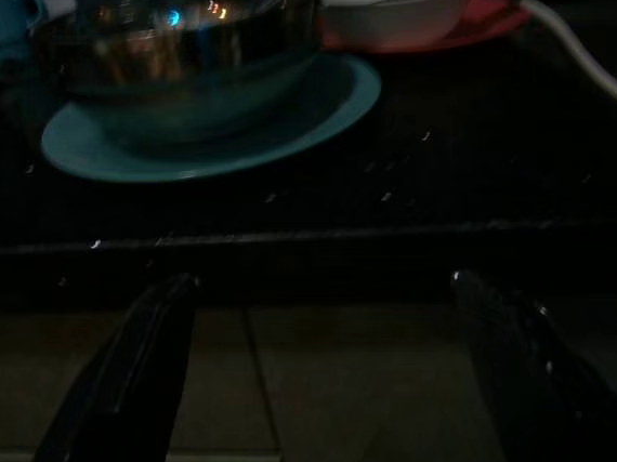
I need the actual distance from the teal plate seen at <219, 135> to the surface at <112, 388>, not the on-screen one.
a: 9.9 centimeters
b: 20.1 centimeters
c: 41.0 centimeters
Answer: b: 20.1 centimeters
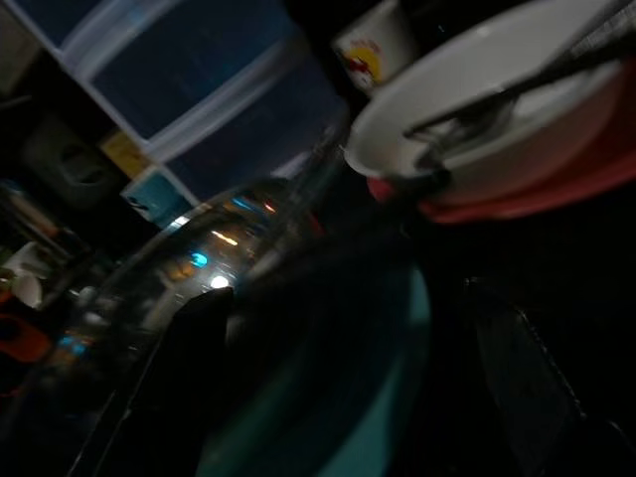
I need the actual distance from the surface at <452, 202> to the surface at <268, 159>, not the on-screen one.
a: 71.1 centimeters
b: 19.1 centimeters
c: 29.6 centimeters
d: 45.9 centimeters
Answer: c: 29.6 centimeters
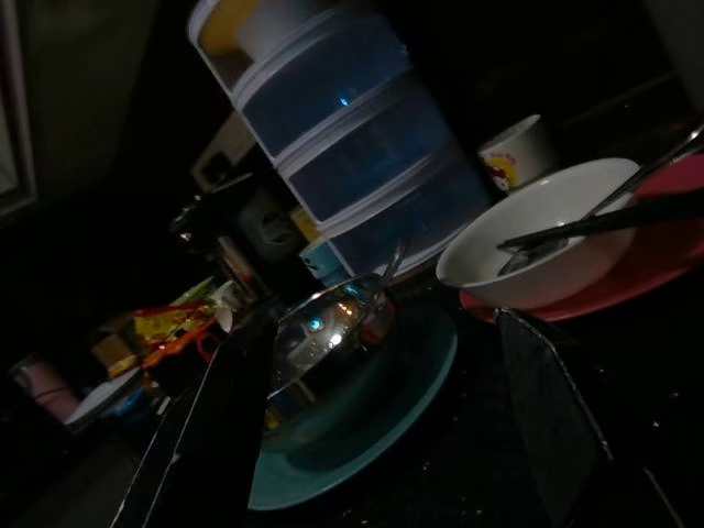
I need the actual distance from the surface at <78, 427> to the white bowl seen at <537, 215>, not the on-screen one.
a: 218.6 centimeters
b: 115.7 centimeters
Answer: b: 115.7 centimeters
